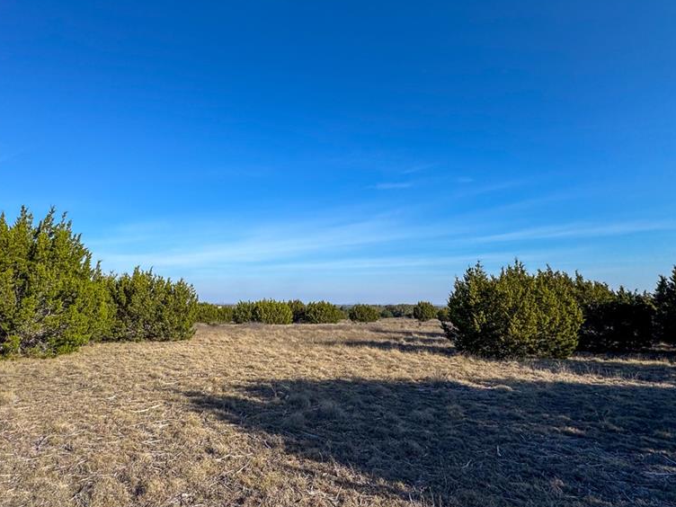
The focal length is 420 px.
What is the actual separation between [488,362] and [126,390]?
1031cm

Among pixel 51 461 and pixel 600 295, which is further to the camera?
pixel 600 295

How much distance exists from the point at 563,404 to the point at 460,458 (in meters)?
3.94

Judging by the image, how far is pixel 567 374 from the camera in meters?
12.0

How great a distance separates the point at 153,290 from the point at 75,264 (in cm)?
474

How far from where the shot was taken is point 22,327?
11.5 metres

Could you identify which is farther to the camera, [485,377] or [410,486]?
[485,377]

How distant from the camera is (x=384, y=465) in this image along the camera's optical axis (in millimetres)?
5071

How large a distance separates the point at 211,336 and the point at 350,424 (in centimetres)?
1527

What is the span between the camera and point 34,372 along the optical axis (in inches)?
391

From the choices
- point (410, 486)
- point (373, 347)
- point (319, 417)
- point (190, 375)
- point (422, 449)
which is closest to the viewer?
point (410, 486)

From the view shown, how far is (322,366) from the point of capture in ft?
39.4

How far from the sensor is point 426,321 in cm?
3964

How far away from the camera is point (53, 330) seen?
12455mm

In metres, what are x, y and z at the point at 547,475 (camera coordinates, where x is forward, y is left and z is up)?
(4.96, -2.24, -2.44)

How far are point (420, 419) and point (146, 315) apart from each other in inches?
556

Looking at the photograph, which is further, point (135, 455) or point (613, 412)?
point (613, 412)

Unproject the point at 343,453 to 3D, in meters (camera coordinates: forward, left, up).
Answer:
(5.41, -0.04, -2.53)

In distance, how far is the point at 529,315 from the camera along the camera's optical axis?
1477cm

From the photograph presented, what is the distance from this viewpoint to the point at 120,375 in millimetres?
9858

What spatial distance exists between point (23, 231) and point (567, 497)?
1470 cm

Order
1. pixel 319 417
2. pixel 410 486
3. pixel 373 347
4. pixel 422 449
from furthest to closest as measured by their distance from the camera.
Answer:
1. pixel 373 347
2. pixel 319 417
3. pixel 422 449
4. pixel 410 486

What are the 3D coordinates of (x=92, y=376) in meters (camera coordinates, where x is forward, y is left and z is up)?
(9.66, 5.98, -3.00)
